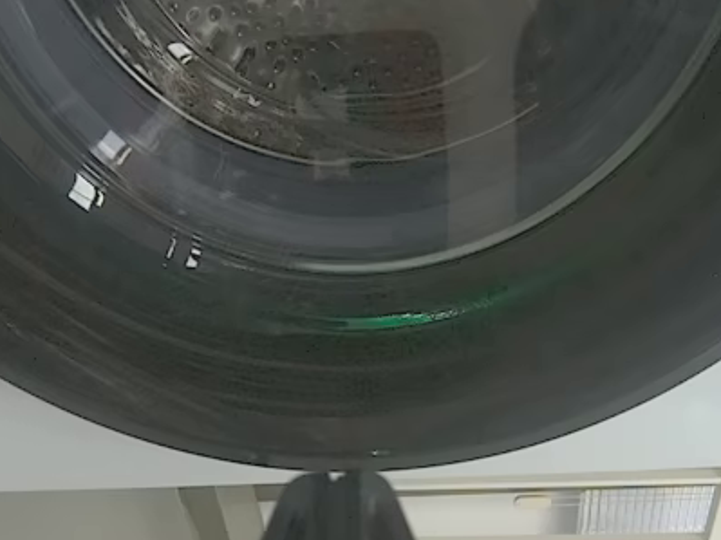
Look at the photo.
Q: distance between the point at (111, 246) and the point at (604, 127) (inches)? 8.7
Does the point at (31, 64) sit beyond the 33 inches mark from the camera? no
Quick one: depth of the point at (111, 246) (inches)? 15.8
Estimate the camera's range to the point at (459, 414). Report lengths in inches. 16.7
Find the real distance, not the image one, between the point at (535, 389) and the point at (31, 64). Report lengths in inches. 10.7
